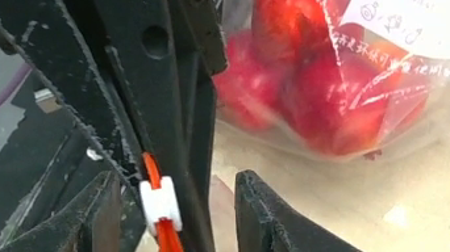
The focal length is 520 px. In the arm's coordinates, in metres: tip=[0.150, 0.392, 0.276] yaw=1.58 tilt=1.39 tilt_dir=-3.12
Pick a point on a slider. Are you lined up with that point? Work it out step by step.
Slider: pixel (161, 201)
Where the gripper would land if lowered straight down: (178, 185)
Gap right in the picture ~ -0.005 m
Gap up in the picture ~ -0.007 m
Picture right, in the arm's axes = (cos(yaw), sin(yaw)) = (cos(1.58), sin(1.58)) = (-0.009, 1.000)
Picture up, in the arm's axes = (-sin(yaw), cos(yaw)) = (-1.000, -0.009)
Move = gap right * picture right + gap up * picture up = -0.005 * (-0.009, 1.000) + (-0.007) * (-1.000, -0.009) = (0.007, -0.005) m
New position = tip + move = (0.150, 0.392) + (0.007, -0.005) = (0.157, 0.387) m
Distance to move = sqrt(0.007**2 + (-0.005)**2) = 0.009 m
Lined up (within 0.02 m)? 0.009 < 0.02, so yes
